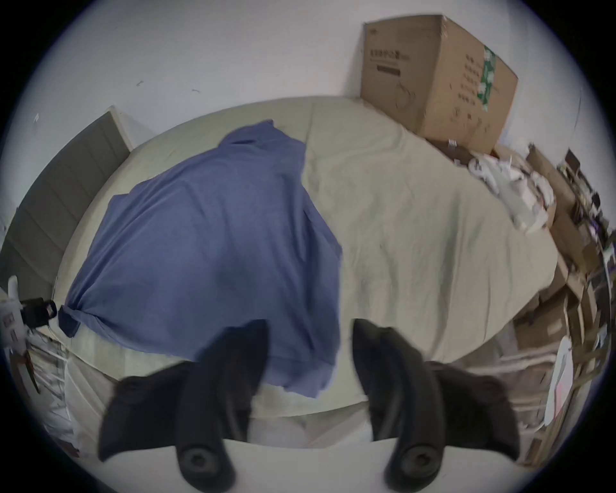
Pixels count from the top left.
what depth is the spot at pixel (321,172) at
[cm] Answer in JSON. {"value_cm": 34.1}
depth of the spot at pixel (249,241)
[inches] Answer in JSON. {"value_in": 10.4}
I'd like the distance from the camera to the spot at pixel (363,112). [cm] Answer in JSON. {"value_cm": 59.6}
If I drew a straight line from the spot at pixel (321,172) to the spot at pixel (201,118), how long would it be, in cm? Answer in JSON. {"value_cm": 85.2}
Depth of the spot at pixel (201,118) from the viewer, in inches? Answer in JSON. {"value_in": 27.1}
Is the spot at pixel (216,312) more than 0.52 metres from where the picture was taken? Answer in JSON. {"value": false}
